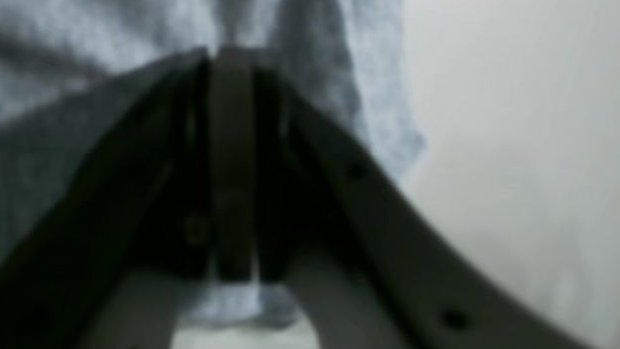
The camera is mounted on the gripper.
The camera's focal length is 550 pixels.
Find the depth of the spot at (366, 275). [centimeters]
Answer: It's about 6.8 centimeters away.
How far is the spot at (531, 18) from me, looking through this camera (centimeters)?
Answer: Approximately 15.9 centimeters.
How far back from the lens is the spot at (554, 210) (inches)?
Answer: 7.7 inches or so.
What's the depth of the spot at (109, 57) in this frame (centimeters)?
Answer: Maybe 10.0 centimeters.
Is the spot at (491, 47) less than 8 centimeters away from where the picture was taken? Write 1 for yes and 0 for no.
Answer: 0
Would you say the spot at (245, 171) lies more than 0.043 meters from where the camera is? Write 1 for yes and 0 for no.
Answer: 1
